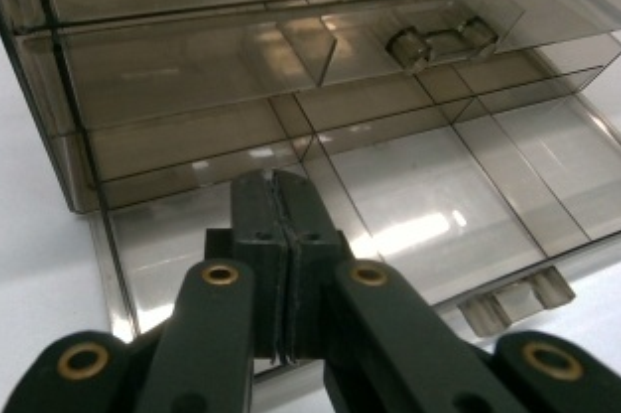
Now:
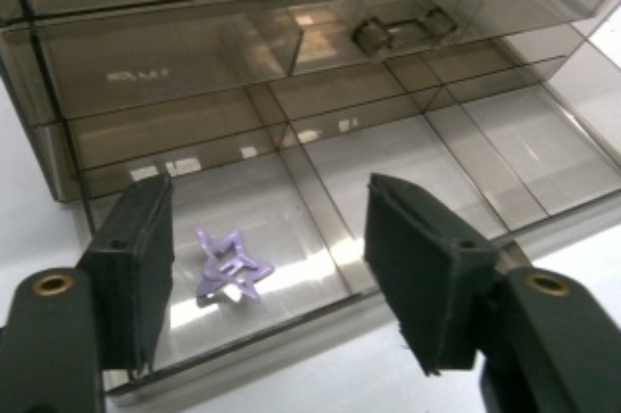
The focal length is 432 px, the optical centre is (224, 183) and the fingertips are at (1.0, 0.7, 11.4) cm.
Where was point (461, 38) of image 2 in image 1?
[497, 49]
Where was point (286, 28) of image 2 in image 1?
[319, 39]
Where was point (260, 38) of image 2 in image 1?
[291, 49]
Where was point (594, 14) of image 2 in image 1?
out of view
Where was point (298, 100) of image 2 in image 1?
[323, 110]
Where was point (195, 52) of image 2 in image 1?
[222, 62]
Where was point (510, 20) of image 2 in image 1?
[549, 30]
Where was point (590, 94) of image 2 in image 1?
out of view
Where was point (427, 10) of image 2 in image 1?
[465, 20]
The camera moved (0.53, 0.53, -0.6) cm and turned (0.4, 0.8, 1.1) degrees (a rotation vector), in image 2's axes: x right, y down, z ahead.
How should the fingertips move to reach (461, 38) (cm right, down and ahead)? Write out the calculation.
Match in image 1: (497, 49)
Lens distortion: small
With the camera's turn undone = (497, 49) rotated by (-0.4, -0.8, -1.1) degrees = (486, 48)
Parallax in x = 486 − 461 = 25 px
Pixels from centre = 486 − 224 = 262 px
Depth = (focal length × move right − pixels from centre × move ahead) / parallax = (432 × 0.53 − 262 × (-0.6)) / 25 = (228.96 − (-157.2)) / 25 = 386.16 / 25 = 15.4 cm
Right of the camera = (x − centre x) × depth / focal length = (461 − 224) × 15.4 / 432 = 8.4 cm
Down from the camera = (y − centre y) × depth / focal length = (38 − 183) × 15.4 / 432 = -5.2 cm
From the fingertips = (right, down, depth) − fingertips = (8.4, -5.2, 15.4) − (1.0, 0.7, 11.4) = (7.4, -5.9, 4.0) cm
Between the fingers? no
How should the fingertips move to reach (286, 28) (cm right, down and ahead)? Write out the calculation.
Match in image 1: (319, 39)
Lens distortion: small
With the camera's turn undone = (319, 39) rotated by (-0.4, -0.8, -1.1) degrees = (310, 41)
Parallax in x = 310 − 286 = 24 px
Pixels from centre = 310 − 224 = 86 px
Depth = (focal length × move right − pixels from centre × move ahead) / parallax = (432 × 0.53 − 86 × (-0.6)) / 24 = (228.96 − (-51.6)) / 24 = 280.56 / 24 = 11.7 cm
Right of the camera = (x − centre x) × depth / focal length = (286 − 224) × 11.7 / 432 = 1.7 cm
Down from the camera = (y − centre y) × depth / focal length = (28 − 183) × 11.7 / 432 = -4.2 cm
From the fingertips = (right, down, depth) − fingertips = (1.7, -4.2, 11.7) − (1.0, 0.7, 11.4) = (0.7, -4.9, 0.3) cm
Between the fingers? no
